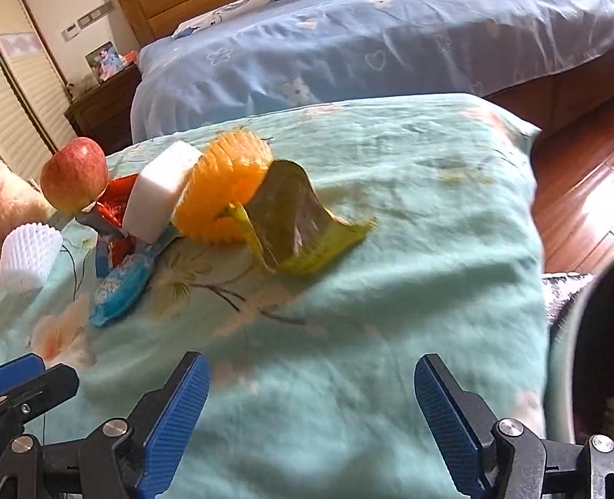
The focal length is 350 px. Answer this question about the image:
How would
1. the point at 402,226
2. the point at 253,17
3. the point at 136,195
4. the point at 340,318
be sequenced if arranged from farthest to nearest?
the point at 253,17
the point at 136,195
the point at 402,226
the point at 340,318

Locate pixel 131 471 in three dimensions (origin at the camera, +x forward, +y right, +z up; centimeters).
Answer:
(6.0, -4.0, -5.0)

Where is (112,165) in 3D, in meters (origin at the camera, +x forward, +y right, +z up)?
(0.410, -0.260, 0.115)

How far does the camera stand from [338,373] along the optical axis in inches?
5.54

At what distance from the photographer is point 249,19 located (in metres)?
1.185

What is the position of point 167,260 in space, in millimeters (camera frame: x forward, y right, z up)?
(234, -98, -7)

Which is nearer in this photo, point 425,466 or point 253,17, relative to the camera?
point 425,466

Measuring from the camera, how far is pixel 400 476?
0.330ft

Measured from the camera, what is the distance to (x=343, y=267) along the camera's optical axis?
17.8 centimetres

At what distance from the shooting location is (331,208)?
21.4 cm

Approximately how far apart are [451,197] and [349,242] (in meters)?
0.068

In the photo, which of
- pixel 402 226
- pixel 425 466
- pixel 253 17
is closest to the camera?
pixel 425 466

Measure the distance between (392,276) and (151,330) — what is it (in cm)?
13.9

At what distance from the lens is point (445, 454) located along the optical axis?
81mm

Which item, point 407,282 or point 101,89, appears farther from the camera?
point 101,89

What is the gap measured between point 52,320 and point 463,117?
1.231 feet

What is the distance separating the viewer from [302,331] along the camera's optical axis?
0.154 meters

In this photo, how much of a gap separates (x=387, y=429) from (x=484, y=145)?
19.4 cm

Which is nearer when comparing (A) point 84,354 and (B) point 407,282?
(B) point 407,282

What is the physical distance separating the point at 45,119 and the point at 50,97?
0.310 m

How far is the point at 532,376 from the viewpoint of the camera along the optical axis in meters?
0.112

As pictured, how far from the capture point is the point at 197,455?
0.422ft

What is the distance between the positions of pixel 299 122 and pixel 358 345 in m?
0.230
